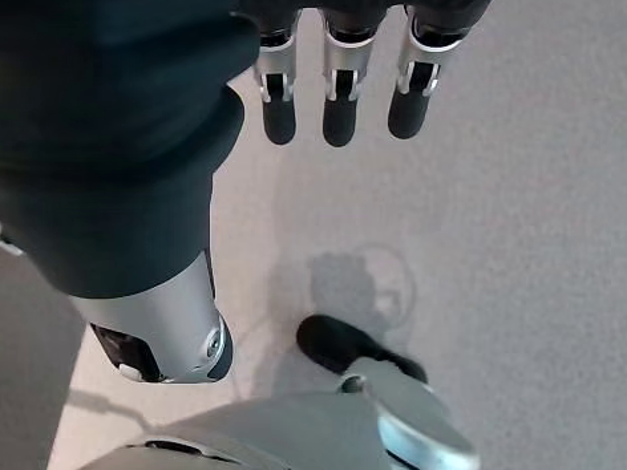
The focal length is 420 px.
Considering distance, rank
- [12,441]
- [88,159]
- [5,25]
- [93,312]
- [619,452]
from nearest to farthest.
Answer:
[5,25]
[88,159]
[93,312]
[619,452]
[12,441]

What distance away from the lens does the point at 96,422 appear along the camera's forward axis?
0.641m

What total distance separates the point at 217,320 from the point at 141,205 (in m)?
0.078

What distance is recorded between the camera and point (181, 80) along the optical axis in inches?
2.78

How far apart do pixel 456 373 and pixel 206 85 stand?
615mm

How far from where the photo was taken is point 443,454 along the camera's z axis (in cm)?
27.1

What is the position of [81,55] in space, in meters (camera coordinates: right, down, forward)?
(-0.034, -0.026, 0.059)

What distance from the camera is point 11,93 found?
6.1 centimetres

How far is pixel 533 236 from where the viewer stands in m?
0.630

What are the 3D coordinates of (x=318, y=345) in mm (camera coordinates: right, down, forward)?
(7, 159, 601)

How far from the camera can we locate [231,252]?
671 mm

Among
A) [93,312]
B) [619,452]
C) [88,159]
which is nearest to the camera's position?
[88,159]

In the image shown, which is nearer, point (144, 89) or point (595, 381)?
point (144, 89)

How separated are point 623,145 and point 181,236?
0.746m

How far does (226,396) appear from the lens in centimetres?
63.0

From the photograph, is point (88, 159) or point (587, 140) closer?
point (88, 159)

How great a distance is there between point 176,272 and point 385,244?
1.827 ft

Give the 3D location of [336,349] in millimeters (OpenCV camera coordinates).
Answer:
(32, 160, 587)

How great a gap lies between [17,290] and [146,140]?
0.787 m

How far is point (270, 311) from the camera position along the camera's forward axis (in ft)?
2.122

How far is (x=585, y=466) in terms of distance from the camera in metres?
0.570

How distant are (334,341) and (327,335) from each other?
14 mm

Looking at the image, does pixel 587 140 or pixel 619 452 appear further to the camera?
pixel 587 140
